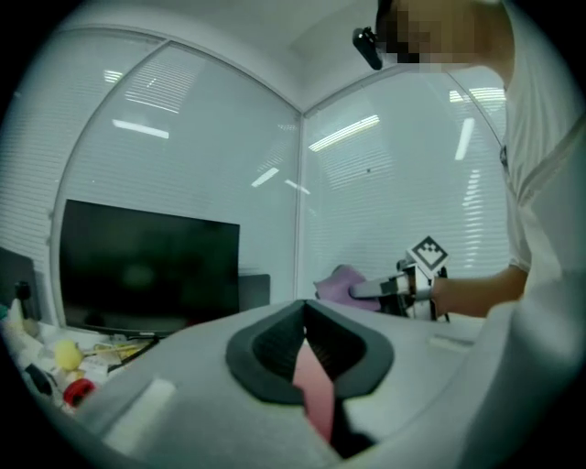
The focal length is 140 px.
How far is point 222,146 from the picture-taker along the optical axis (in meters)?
0.61

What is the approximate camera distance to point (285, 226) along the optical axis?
900mm

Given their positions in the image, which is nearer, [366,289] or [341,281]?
[366,289]

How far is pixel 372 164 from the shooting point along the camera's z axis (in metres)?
0.66

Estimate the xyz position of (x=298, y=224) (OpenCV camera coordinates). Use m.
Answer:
(-0.005, -0.058, 0.964)

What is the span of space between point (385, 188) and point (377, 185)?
0.05 m

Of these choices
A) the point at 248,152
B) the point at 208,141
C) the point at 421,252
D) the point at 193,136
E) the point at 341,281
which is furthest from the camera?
the point at 248,152

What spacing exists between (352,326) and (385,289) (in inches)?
7.37

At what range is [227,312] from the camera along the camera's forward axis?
16.89 inches

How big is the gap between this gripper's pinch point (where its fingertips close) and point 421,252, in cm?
22.5

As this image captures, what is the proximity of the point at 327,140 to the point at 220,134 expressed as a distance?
703 millimetres

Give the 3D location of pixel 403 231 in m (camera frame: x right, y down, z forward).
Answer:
(0.474, -0.009, 0.548)

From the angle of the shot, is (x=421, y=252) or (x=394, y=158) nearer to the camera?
(x=421, y=252)

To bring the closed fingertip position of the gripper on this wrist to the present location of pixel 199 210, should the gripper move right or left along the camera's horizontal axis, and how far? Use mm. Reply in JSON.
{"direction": "left", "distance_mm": 462}

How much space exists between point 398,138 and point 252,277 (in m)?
1.07

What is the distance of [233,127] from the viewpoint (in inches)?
25.42

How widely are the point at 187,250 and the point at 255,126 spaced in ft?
2.75

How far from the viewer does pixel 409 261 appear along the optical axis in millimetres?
212

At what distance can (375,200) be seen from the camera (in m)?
0.65

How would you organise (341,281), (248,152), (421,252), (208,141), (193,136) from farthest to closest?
1. (248,152)
2. (208,141)
3. (193,136)
4. (341,281)
5. (421,252)

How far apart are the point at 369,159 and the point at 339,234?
0.46 m

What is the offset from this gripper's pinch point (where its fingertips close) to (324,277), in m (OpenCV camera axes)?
(0.142, 0.212, 0.694)

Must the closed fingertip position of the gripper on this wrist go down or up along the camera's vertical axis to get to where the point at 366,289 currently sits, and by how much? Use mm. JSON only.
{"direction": "down", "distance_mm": 48}

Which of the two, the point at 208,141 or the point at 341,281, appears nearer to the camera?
the point at 341,281

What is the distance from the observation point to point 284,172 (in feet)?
2.99

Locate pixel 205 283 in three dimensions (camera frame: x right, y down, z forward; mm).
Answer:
(-315, 169, 396)

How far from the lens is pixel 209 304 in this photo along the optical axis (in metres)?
0.39
